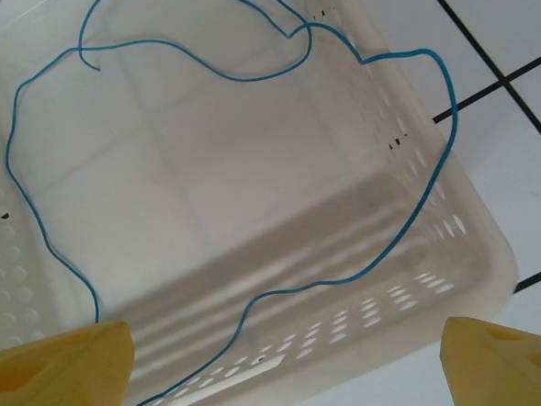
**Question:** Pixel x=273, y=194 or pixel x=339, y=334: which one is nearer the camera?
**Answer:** pixel x=339, y=334

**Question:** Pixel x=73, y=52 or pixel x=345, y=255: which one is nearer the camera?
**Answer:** pixel x=345, y=255

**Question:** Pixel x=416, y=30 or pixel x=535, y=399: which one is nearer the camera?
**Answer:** pixel x=535, y=399

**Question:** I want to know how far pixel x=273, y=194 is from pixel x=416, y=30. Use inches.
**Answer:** 5.2

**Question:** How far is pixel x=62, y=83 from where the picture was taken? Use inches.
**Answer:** 10.9

